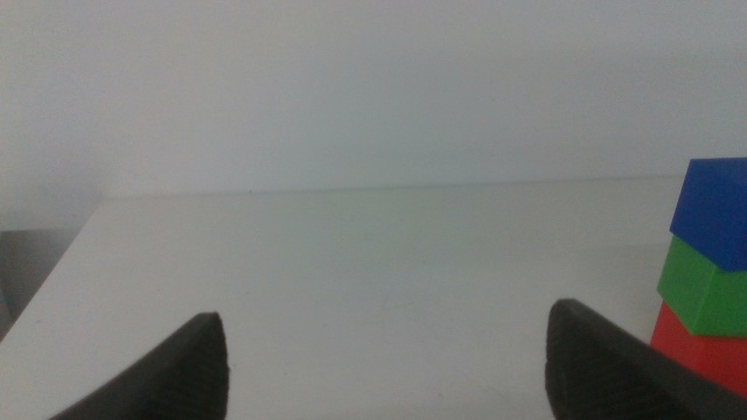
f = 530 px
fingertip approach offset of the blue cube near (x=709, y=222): 19.4 cm
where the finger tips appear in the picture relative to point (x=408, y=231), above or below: below
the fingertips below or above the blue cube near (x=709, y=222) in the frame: below
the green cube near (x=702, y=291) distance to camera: 31.8 cm
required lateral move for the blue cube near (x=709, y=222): right
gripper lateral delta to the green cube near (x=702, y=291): 19.3 cm right
